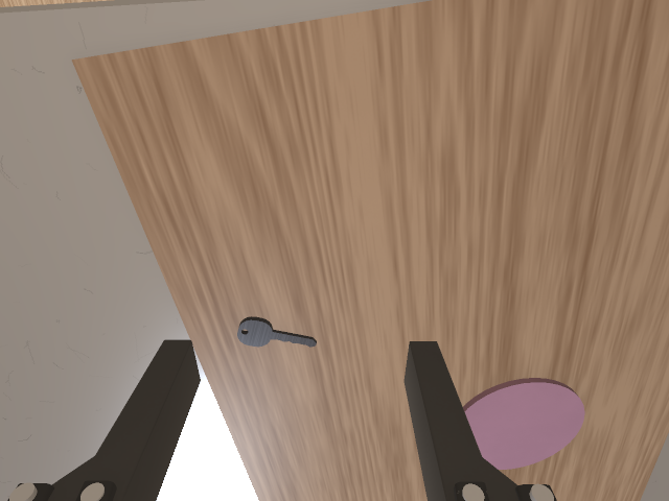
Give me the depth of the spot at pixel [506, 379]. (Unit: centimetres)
About 27.0 centimetres from the camera.
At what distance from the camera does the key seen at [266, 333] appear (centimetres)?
About 23.4 centimetres.
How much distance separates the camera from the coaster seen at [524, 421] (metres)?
The coaster seen at [524, 421] sits about 0.286 metres away.
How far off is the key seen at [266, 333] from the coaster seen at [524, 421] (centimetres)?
approx 19.7 centimetres
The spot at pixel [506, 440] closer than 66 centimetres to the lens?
Yes.
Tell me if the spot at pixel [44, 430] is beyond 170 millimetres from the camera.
Yes.
